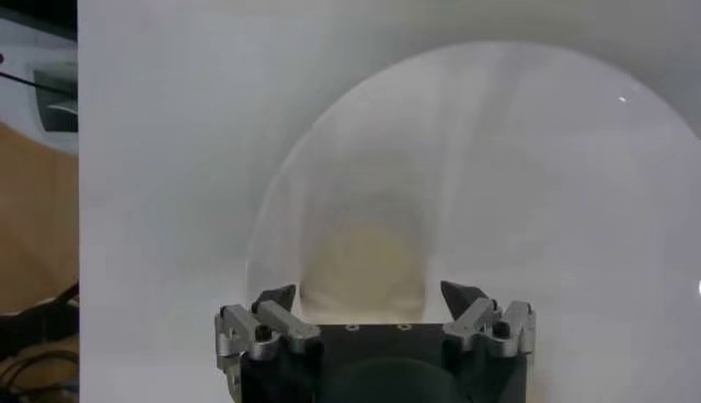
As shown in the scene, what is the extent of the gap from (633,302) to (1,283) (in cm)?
135.5

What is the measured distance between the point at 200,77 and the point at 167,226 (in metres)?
0.101

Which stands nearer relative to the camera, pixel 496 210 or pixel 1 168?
pixel 496 210

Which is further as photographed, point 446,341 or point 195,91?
point 195,91

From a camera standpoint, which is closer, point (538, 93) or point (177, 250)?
point (538, 93)

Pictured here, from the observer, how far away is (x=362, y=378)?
129mm

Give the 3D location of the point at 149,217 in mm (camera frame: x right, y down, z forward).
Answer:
(-137, 6, 241)

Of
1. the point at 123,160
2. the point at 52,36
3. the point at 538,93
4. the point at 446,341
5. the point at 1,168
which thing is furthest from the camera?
the point at 1,168

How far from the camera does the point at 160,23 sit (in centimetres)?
23.3

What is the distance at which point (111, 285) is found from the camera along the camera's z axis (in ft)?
0.800

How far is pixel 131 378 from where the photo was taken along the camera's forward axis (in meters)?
0.249

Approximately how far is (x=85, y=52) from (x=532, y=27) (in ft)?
0.959

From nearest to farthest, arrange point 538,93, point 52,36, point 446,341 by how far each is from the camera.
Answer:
point 446,341
point 538,93
point 52,36

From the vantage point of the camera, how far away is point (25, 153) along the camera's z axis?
3.057ft

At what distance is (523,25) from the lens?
233 millimetres

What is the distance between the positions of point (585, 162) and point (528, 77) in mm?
68

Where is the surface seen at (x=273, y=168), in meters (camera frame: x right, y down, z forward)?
(-0.053, -0.026, 0.239)

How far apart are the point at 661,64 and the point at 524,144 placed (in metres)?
0.108

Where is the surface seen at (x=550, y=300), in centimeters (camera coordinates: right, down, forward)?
(13.4, 6.3, 24.4)

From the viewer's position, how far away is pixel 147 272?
0.244m

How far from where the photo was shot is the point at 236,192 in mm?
240

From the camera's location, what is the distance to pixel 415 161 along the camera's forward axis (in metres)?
0.230

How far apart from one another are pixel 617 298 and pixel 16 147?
127.7 centimetres
